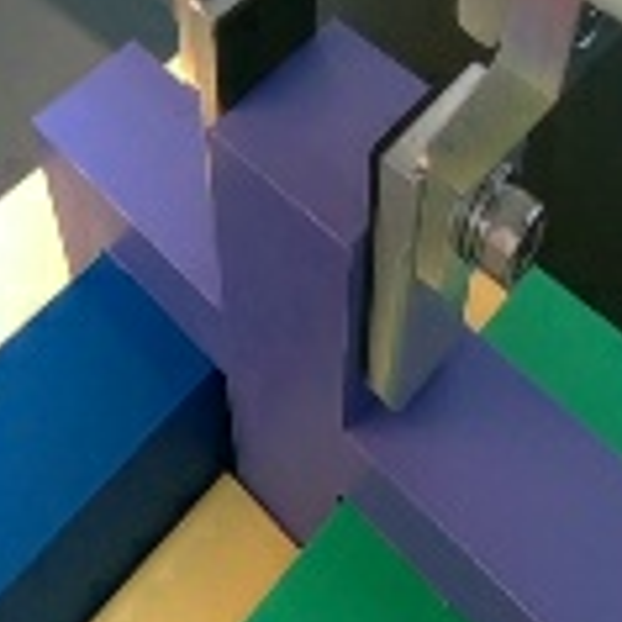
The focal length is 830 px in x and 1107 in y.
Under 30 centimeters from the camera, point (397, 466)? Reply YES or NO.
YES.

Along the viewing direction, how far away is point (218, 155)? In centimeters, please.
About 13.4 centimeters from the camera.

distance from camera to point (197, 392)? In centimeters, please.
Close to 17.0 centimeters.

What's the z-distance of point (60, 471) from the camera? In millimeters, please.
158 millimeters or so.

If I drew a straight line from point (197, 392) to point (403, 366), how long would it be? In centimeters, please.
Somewhere around 5.4 centimeters.

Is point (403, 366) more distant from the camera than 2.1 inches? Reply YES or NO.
YES.

